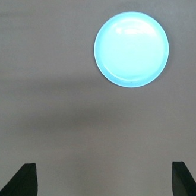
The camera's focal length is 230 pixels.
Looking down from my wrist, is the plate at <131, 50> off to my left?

No.

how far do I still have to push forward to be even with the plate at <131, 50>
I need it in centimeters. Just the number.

43.5

